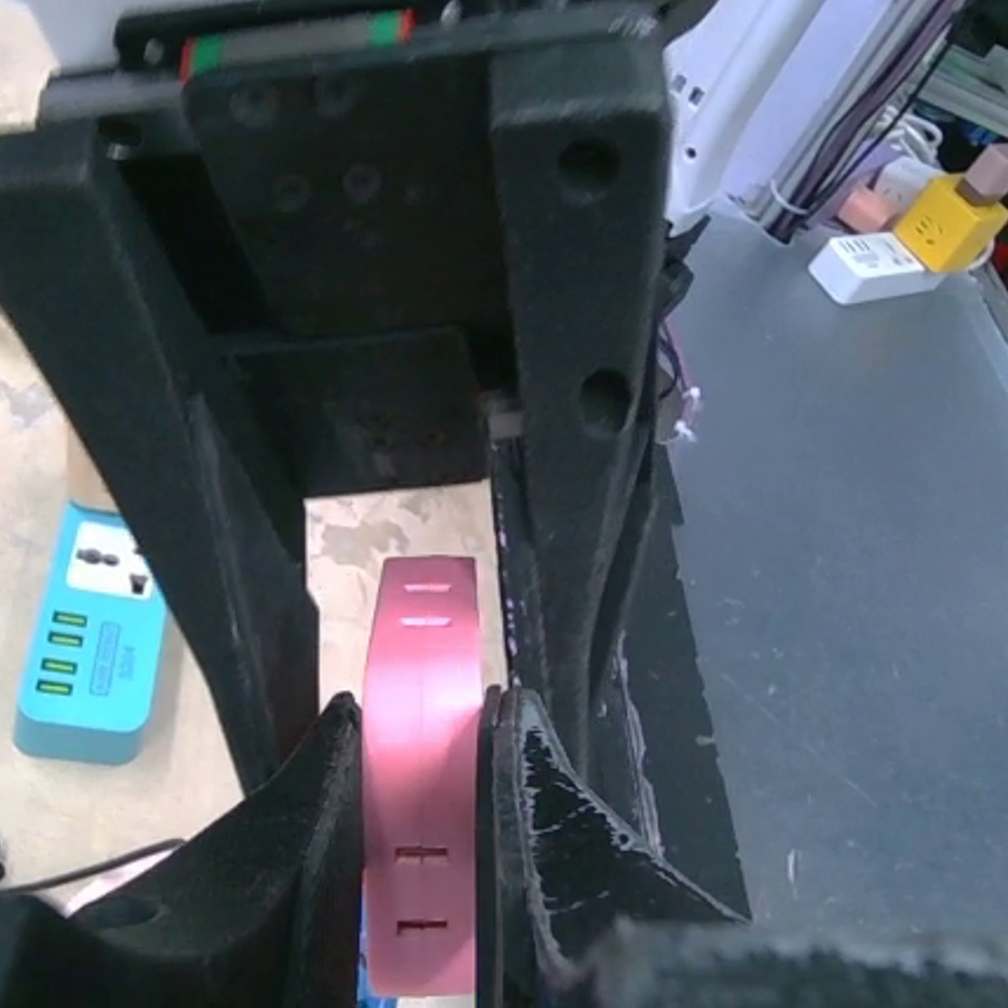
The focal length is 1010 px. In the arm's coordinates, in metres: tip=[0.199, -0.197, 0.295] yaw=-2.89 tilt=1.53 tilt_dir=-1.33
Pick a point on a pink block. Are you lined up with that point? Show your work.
Pink block: pixel (421, 675)
Going straight down, the gripper lands at: (443, 710)
Error right in the picture ≈ -0.007 m
Error up in the picture ≈ -0.001 m
Picture right, in the arm's axes = (cos(yaw), sin(yaw)) = (cos(-2.89), sin(-2.89)) = (-0.969, -0.249)
Picture up, in the arm's axes = (-sin(yaw), cos(yaw)) = (0.249, -0.969)
Move = error right × picture right + error up × picture up = -0.007 × (-0.969, -0.249) + (-0.001) × (0.249, -0.969) = (0.007, 0.003) m
Target = tip + move = (0.199, -0.197) + (0.007, 0.003) = (0.206, -0.194) m
Length of the move = √(0.007² + 0.003²) = 0.008 m
Lined up (within 0.02 m)? 0.008 < 0.02, so yes
